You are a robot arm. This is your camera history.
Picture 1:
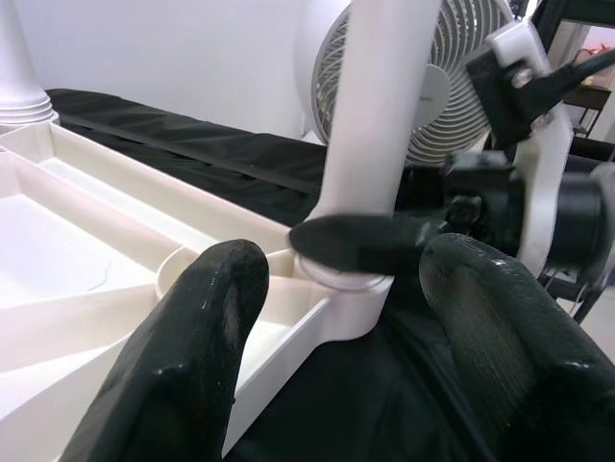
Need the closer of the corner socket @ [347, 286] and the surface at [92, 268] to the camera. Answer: corner socket @ [347, 286]
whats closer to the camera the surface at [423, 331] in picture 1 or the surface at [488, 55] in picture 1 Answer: surface at [488, 55] in picture 1
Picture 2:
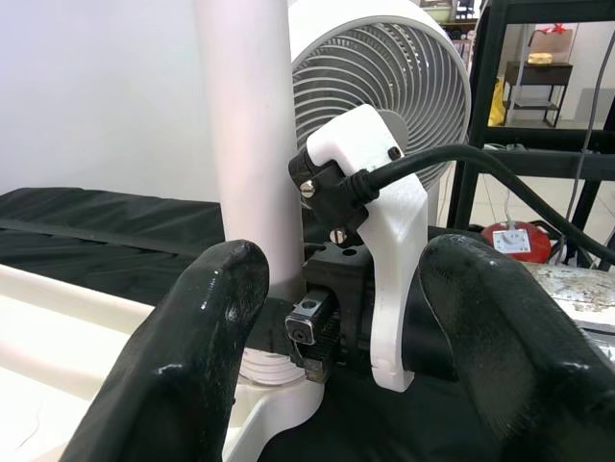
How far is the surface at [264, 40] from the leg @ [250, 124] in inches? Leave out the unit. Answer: 1.3
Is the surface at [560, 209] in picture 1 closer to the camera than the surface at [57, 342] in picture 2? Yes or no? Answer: Yes
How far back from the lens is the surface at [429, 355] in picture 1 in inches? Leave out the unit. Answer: 8.0
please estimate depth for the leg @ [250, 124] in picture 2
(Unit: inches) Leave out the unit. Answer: 6.2
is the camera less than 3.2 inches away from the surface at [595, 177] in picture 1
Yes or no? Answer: No
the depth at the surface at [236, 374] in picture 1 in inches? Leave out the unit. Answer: 3.1
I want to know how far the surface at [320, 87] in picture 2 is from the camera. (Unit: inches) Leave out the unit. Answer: 16.3
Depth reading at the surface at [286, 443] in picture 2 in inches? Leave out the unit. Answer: 7.6
